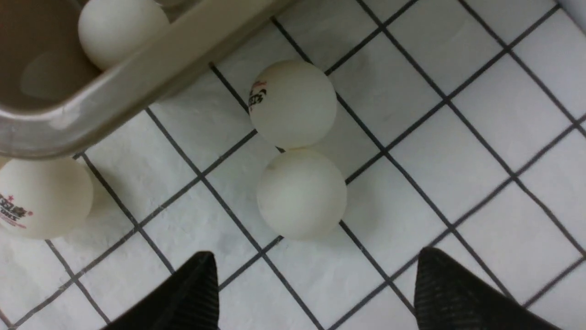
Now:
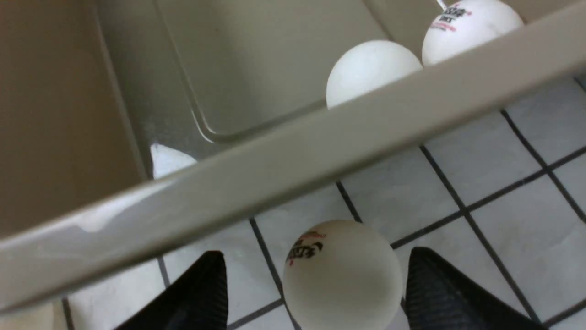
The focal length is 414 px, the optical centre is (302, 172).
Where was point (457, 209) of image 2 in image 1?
[376, 26]
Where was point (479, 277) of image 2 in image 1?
[398, 76]
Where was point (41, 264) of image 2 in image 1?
[94, 108]
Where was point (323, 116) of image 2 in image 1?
out of view
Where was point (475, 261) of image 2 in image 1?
[394, 64]
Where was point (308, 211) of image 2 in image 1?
[261, 56]
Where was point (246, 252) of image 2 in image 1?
[220, 99]
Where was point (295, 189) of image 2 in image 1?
[242, 24]
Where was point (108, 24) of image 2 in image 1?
out of view
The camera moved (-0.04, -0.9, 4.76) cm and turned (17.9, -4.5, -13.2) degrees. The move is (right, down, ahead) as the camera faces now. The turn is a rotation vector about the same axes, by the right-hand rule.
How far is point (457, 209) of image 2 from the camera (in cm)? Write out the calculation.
Same point in image 1: (376, 26)
Lens distortion: small
Corrected for the turn = (376, 26) rotated by (-17.9, 4.5, 13.2) degrees = (421, 182)
Parallax in x = 421 - 457 = -36 px
Pixels from centre = 421 - 302 = 119 px
Depth = (focal length * move right - pixels from centre * move ahead) / parallax = (414 * (-0.04) - 119 * 4.76) / (-36) = (-16.56 - 566.44) / (-36) = -583 / (-36) = 16.2 cm
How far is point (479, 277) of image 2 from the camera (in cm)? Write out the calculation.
Same point in image 1: (398, 76)
Lens distortion: small
Corrected for the turn = (398, 76) rotated by (-17.9, 4.5, 13.2) degrees = (436, 234)
Parallax in x = 436 - 479 = -43 px
Pixels from centre = 436 - 302 = 134 px
Depth = (focal length * move right - pixels from centre * move ahead) / parallax = (414 * (-0.04) - 134 * 4.76) / (-43) = (-16.56 - 637.84) / (-43) = -654.4 / (-43) = 15.2 cm
